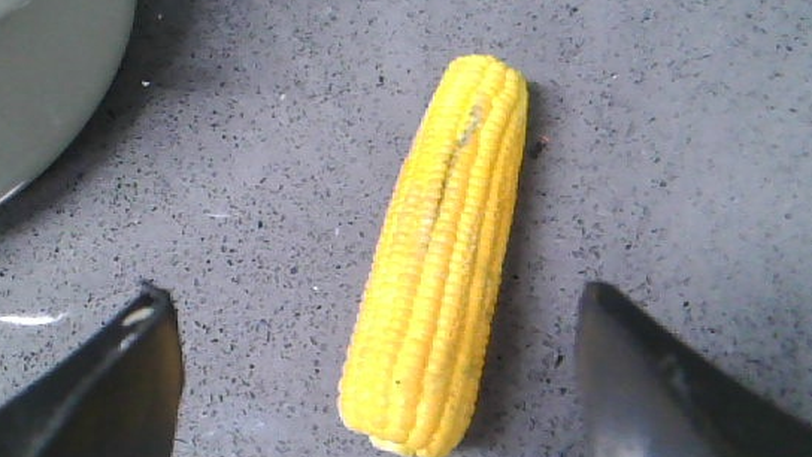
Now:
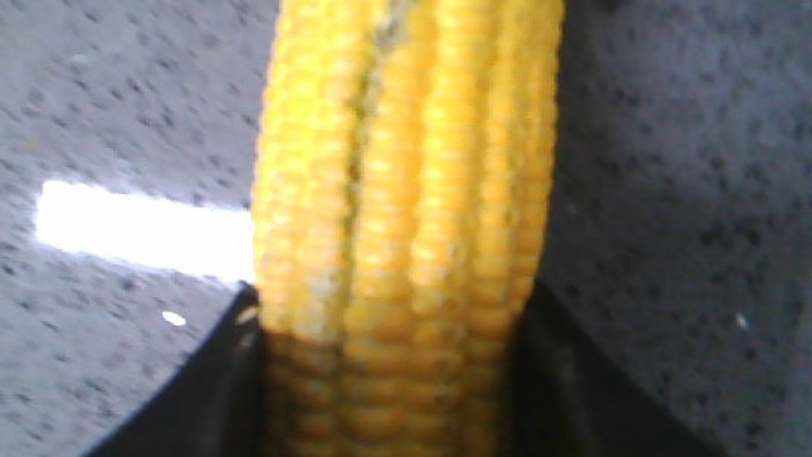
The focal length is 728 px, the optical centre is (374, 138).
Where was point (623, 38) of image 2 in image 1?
[540, 169]
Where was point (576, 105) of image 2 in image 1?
[519, 195]
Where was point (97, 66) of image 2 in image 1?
[296, 168]
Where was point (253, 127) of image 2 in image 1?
[369, 199]
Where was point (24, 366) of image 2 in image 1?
[232, 312]
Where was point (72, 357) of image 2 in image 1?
[259, 307]
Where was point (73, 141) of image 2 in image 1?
[279, 201]
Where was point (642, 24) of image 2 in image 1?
[548, 164]
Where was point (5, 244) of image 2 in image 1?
[234, 249]
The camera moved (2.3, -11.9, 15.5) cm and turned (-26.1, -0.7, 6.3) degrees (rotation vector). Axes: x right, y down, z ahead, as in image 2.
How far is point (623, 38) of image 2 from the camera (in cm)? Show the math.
Match in image 1: (540, 169)
Lens distortion: small
With the camera's turn undone = (540, 169) rotated by (26.1, 0.7, -6.3) degrees = (549, -203)
Parallax in y = -203 − 38 = -241 px
Pixels from centre = -203 − 138 = -341 px
Depth = (focal length × move down − pixels from centre × move ahead) / parallax = (728 × (-11.9) − (-341) × 15.5) / (-241) = (-8663.2 − (-5285.5)) / (-241) = -3377.7 / (-241) = 14.0 cm
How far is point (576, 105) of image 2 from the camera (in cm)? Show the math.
Match in image 1: (519, 195)
Lens distortion: small
With the camera's turn undone = (519, 195) rotated by (26.1, 0.7, -6.3) degrees = (526, -169)
Parallax in y = -169 − 105 = -274 px
Pixels from centre = -169 − 138 = -307 px
Depth = (focal length × move down − pixels from centre × move ahead) / parallax = (728 × (-11.9) − (-307) × 15.5) / (-274) = (-8663.2 − (-4758.5)) / (-274) = -3904.7 / (-274) = 14.3 cm
